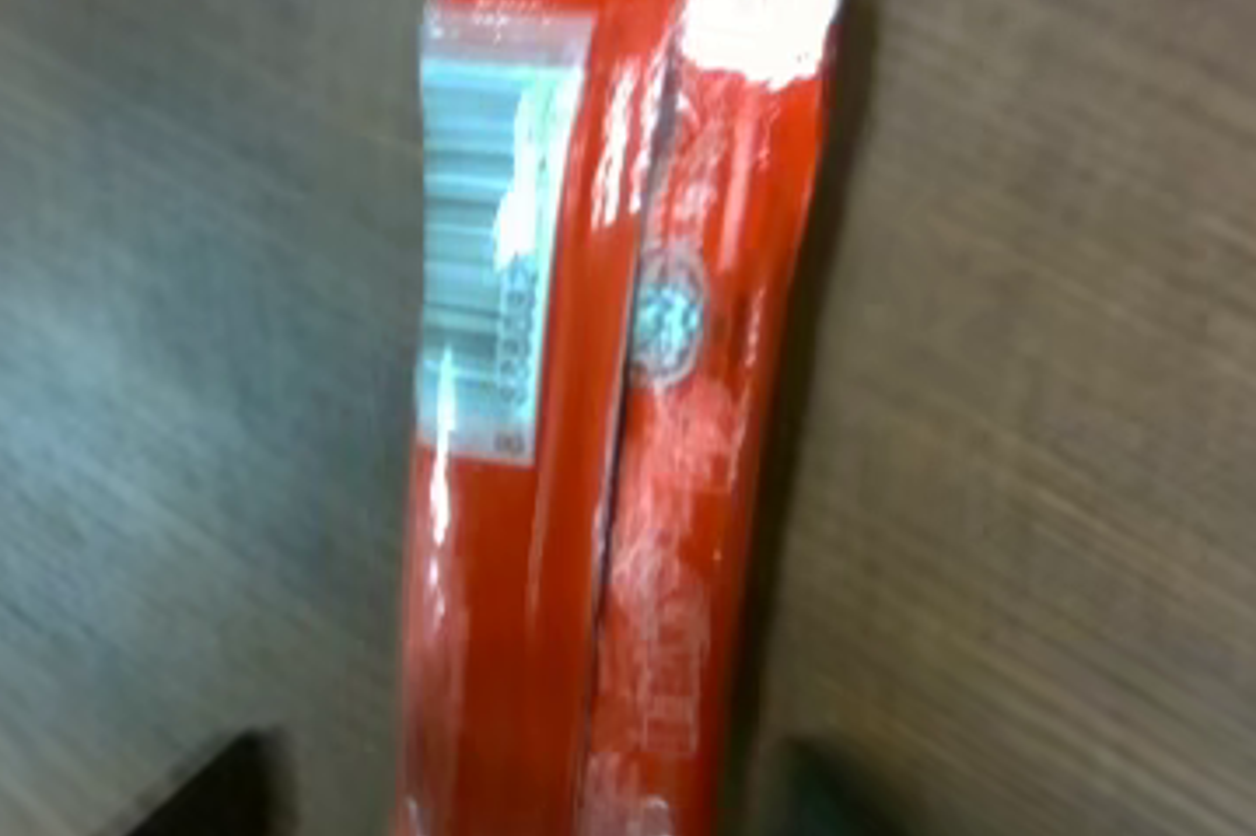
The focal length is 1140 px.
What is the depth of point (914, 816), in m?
0.097
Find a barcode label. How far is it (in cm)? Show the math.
Location: (502, 61)
Endpoints: (454, 451), (509, 14)
Span in pixels = √((509 - 454)² + (451 - 14)²) = 440 px
Physical span ≈ 3.1 cm
Distance = focal length · physical span / span in pixels = 1140 · 3.1 / 440 = 8.0 cm
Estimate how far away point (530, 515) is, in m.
0.082
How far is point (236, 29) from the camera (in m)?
0.108
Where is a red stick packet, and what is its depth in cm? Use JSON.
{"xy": [624, 57], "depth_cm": 7.5}
